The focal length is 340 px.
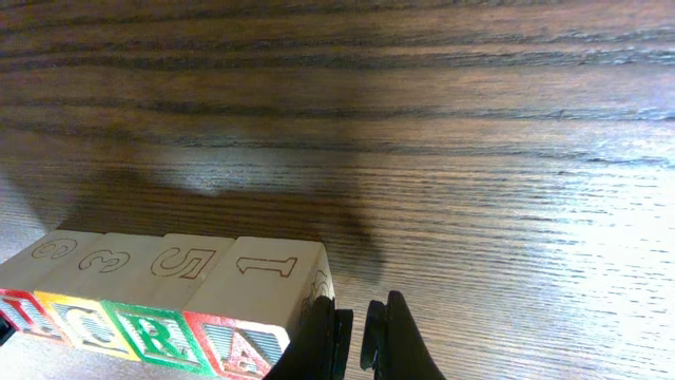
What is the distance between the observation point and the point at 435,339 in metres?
0.11

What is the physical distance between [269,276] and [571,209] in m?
0.08

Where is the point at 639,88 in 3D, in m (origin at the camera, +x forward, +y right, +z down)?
(0.061, 0.055, -0.018)

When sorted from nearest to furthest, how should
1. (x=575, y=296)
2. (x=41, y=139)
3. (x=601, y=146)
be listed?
1. (x=601, y=146)
2. (x=575, y=296)
3. (x=41, y=139)

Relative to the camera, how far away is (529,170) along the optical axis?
0.245ft

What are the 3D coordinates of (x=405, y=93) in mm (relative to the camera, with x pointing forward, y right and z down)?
(73, 15, -21)

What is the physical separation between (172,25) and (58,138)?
0.07 metres

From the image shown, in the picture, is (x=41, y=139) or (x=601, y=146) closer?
(x=601, y=146)

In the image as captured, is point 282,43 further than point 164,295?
No

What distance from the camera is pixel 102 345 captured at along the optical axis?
114 mm

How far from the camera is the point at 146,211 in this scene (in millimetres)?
119

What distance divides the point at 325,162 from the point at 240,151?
0.02 metres

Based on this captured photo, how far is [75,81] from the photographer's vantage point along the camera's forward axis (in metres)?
0.10

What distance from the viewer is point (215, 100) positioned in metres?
0.09

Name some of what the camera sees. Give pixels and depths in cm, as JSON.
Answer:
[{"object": "cube", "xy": [243, 340], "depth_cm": 8.8}]

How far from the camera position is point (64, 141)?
0.11 meters

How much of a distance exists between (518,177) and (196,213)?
0.09 meters

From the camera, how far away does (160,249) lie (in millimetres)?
114
